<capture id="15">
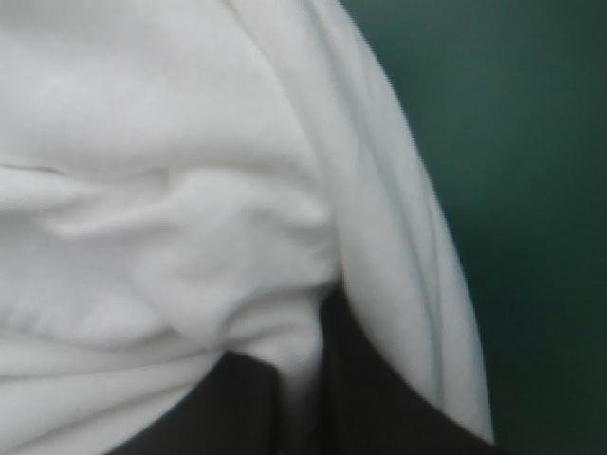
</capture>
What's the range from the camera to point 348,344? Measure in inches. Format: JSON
{"value_in": 3.5}
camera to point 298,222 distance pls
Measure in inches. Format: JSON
{"value_in": 3.7}
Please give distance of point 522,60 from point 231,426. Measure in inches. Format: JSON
{"value_in": 4.0}
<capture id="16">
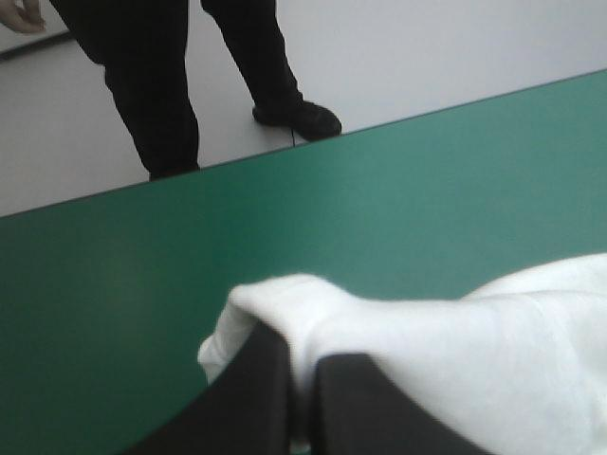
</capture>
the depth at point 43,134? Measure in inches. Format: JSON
{"value_in": 51.1}
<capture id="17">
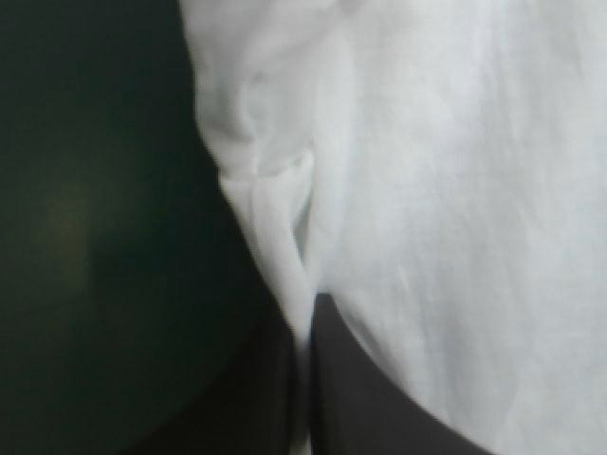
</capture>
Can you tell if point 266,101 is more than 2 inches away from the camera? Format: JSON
{"value": true}
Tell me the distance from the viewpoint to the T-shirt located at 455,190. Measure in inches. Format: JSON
{"value_in": 4.8}
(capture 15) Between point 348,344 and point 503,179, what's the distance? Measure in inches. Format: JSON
{"value_in": 2.4}
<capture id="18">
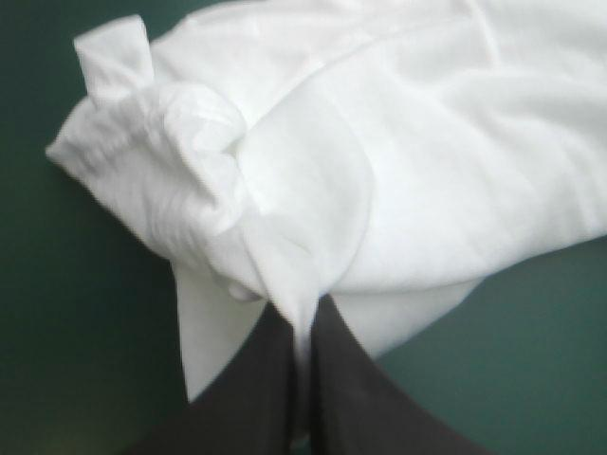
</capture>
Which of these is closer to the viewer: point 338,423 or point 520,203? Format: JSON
{"value": "point 338,423"}
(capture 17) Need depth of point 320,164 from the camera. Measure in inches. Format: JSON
{"value_in": 4.7}
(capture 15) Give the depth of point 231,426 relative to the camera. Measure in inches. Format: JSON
{"value_in": 2.5}
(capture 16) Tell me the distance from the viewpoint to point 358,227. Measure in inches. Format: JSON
{"value_in": 16.6}
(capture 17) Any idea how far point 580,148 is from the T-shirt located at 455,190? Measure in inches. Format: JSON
{"value_in": 1.3}
